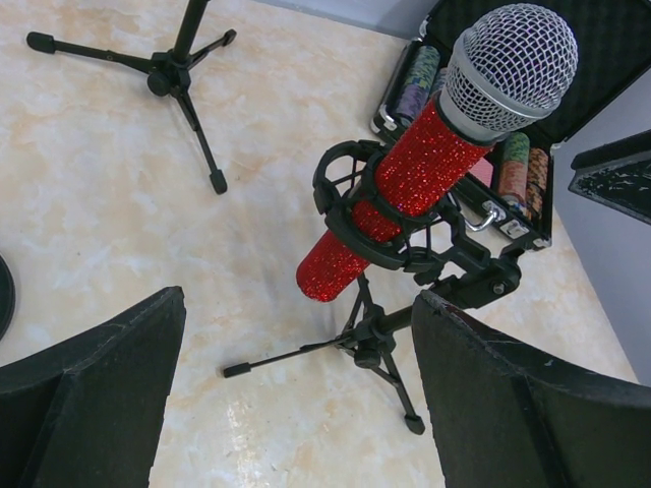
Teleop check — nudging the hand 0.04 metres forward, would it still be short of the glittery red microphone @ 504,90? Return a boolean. true
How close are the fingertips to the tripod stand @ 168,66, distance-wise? ~0.331 metres
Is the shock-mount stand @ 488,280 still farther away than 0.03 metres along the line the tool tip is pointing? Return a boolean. true
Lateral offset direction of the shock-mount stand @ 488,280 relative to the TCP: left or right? right
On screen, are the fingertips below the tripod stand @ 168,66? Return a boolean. true
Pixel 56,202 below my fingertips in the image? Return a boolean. false
